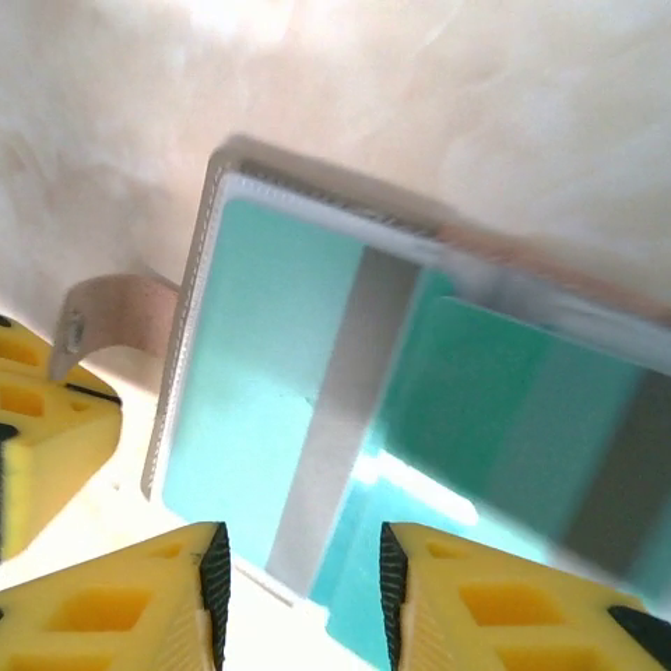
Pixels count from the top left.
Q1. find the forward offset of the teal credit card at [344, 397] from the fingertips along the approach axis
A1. 3.4cm

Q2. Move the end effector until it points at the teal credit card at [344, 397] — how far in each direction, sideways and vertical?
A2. Right 0.9cm, up 0.9cm

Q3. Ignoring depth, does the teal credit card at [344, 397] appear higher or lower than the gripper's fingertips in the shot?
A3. Higher

